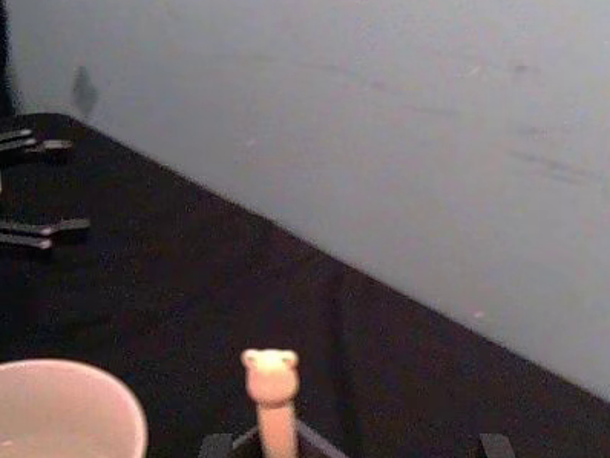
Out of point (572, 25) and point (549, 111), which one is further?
point (549, 111)

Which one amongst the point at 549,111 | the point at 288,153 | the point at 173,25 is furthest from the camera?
the point at 173,25

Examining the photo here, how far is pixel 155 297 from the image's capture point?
53.2 centimetres

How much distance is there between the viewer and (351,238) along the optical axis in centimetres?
59.1

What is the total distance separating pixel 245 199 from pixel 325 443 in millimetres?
468

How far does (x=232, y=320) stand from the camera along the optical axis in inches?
20.03

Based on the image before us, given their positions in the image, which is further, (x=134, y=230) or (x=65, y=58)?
(x=65, y=58)

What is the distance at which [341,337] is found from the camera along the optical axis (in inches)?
19.47

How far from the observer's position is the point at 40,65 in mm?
913

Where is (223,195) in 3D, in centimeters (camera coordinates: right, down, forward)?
(-9.4, -3.8, 70.8)

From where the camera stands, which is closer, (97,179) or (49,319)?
(49,319)

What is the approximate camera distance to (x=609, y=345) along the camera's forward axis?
0.442 m

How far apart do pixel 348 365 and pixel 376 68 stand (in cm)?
24.5

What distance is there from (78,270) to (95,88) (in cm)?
35.7

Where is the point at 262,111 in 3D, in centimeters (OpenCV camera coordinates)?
(-4.2, -11.9, 62.0)

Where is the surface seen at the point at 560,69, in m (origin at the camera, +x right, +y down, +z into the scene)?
(0.172, -0.107, 0.404)

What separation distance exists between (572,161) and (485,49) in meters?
0.102

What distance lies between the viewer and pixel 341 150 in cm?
56.5

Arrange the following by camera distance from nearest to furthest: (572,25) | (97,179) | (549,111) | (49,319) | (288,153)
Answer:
(572,25)
(549,111)
(49,319)
(288,153)
(97,179)

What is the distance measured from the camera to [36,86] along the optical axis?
3.112 feet

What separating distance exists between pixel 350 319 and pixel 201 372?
5.32 inches

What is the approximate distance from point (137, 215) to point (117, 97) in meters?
0.220

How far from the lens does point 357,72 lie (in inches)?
20.60
